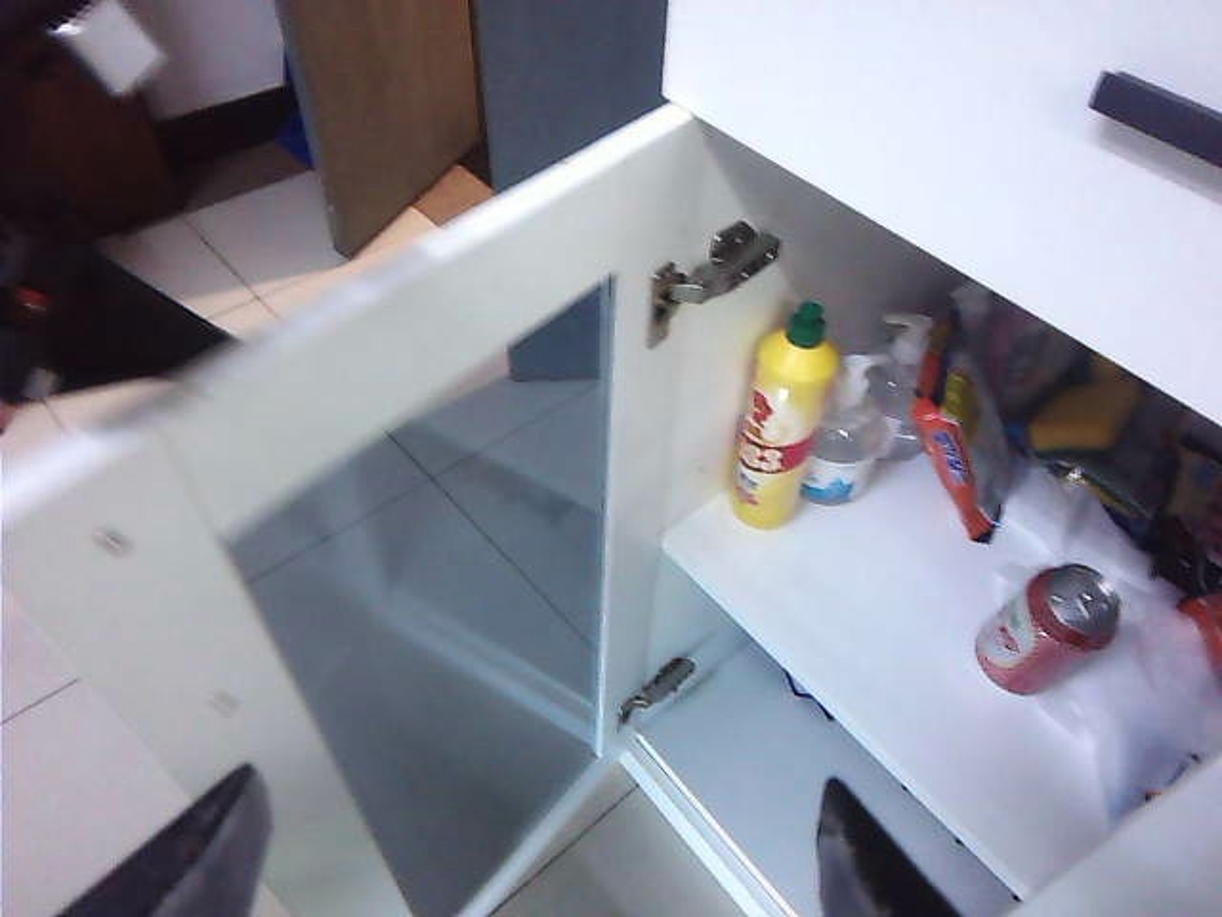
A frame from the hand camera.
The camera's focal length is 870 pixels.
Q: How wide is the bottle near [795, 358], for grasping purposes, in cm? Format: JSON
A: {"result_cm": 5.4}
